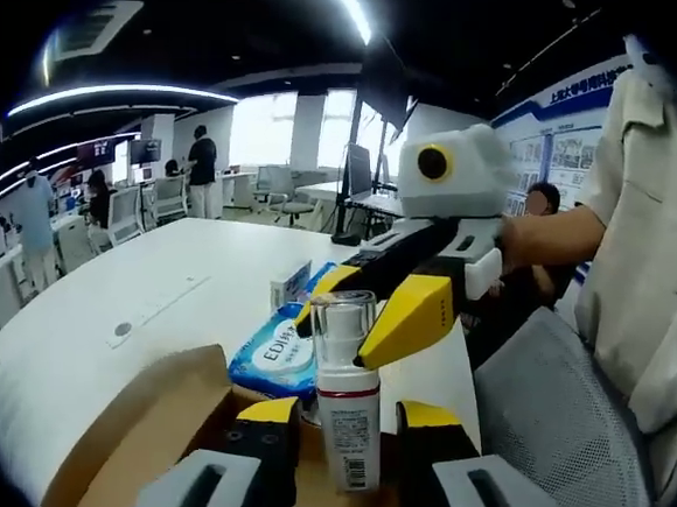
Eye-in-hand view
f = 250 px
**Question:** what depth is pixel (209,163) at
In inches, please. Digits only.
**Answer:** 111.3

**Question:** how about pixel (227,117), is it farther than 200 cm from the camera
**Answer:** Yes.

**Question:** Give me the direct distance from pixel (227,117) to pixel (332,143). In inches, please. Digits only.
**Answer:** 98.6

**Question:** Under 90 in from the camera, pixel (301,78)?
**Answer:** No.

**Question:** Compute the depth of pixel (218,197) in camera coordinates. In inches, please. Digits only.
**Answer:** 137.2

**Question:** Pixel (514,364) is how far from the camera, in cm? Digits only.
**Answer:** 25.1

